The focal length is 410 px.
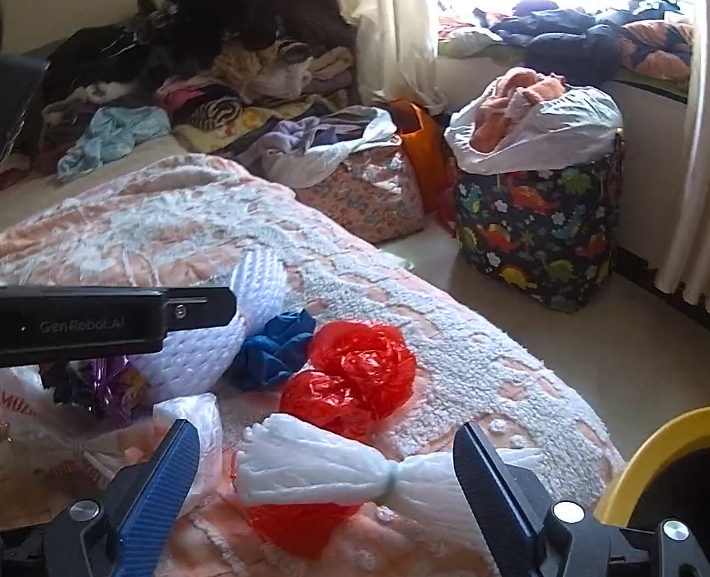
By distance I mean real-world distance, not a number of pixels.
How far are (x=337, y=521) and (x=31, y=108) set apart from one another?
84.78 inches

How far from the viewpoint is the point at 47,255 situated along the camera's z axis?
1.526ft

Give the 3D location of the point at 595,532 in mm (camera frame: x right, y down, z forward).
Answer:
(51, 48, 62)

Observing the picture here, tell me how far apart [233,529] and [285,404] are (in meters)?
0.073

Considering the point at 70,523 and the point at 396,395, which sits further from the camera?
the point at 396,395

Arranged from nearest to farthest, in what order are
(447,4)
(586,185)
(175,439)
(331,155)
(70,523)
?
(70,523), (175,439), (586,185), (331,155), (447,4)

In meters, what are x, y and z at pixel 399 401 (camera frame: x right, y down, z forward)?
(0.025, 0.063, 0.223)

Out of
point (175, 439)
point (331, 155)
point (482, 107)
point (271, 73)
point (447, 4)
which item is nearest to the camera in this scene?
point (175, 439)

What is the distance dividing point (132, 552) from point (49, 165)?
5.170 feet

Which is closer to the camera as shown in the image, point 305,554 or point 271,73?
point 305,554

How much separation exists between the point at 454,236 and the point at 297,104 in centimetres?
84.1

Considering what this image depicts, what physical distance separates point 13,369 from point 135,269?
21.8cm

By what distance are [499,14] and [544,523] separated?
1.989m

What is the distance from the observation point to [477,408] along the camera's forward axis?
236 mm

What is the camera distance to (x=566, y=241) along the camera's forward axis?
37.72 inches

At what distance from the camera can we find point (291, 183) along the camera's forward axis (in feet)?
4.283

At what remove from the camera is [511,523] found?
2.99 inches

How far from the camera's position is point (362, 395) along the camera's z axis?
8.34 inches

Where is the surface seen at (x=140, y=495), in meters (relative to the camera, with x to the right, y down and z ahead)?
(-0.050, 0.047, 0.077)

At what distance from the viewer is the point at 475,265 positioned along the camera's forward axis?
125.9 centimetres

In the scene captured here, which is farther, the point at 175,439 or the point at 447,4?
the point at 447,4

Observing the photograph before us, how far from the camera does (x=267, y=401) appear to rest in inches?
9.61

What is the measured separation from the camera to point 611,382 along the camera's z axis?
2.813 feet
